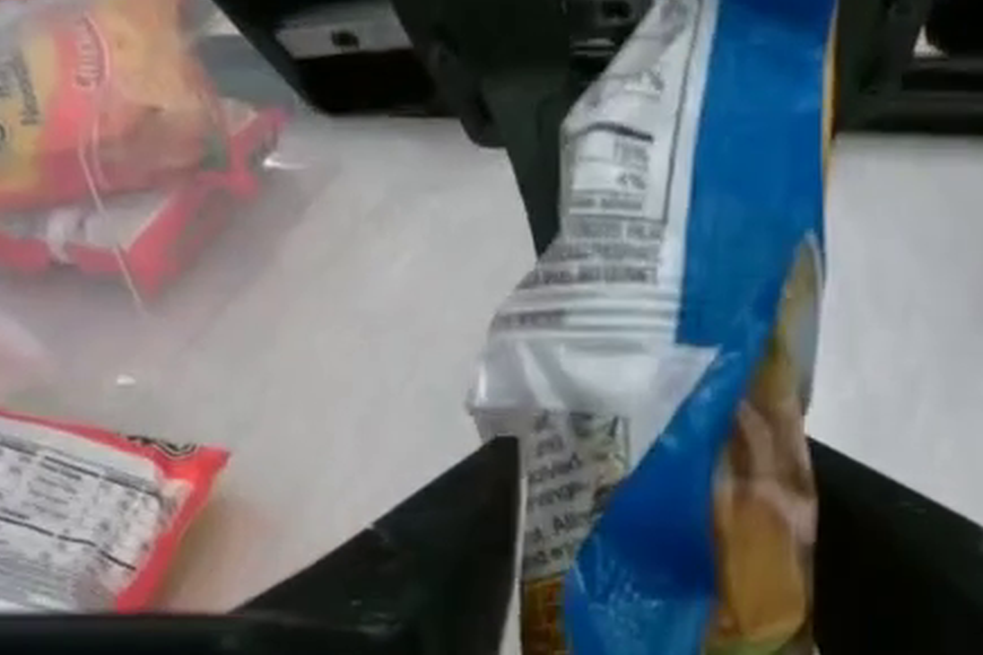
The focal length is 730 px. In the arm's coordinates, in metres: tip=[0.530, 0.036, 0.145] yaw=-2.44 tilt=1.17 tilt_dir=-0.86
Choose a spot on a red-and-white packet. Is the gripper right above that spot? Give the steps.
Red-and-white packet: at (19, 513)
Going straight down, the gripper lands at: (642, 462)
Gap right in the image ~ -0.184 m
Gap up in the image ~ 0.058 m, ignoring height (the point only appears below the landing spot because of the viewpoint)
Image right, in the arm's axes = (cos(yaw), sin(yaw)) = (cos(-2.44), sin(-2.44)) = (-0.764, -0.645)
Image up, in the arm's axes = (-sin(yaw), cos(yaw)) = (0.645, -0.764)
Move = gap right * image right + gap up * image up = -0.184 * (-0.764, -0.645) + 0.058 * (0.645, -0.764) = (0.178, 0.074) m
New position = tip + move = (0.530, 0.036) + (0.178, 0.074) = (0.708, 0.110) m
Length of the move = sqrt(0.178**2 + 0.074**2) = 0.193 m
Lined up (within 0.02 m)? 0.193 >= 0.02, so no
